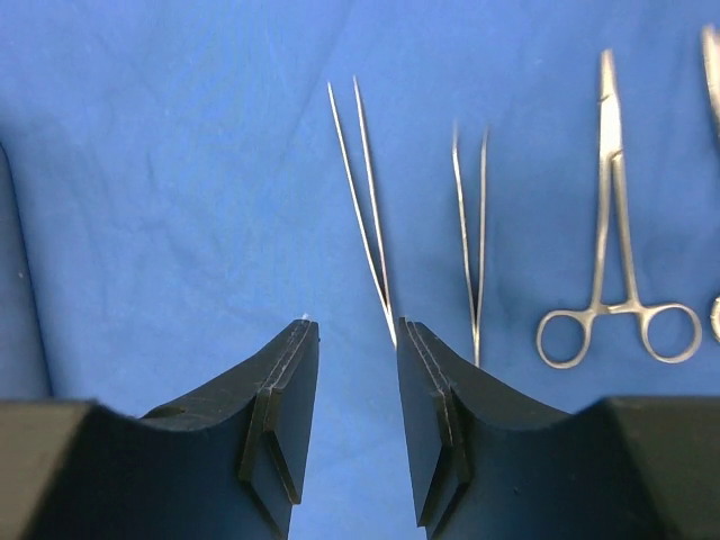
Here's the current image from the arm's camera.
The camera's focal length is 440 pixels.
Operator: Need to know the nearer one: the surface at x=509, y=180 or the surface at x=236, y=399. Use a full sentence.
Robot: Between the surface at x=509, y=180 and the surface at x=236, y=399, the one more in the foreground is the surface at x=236, y=399.
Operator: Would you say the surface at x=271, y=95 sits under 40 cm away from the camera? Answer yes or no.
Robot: Yes
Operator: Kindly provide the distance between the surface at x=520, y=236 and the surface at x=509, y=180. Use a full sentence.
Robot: As the crow flies, the surface at x=520, y=236 to the surface at x=509, y=180 is 2.6 cm.
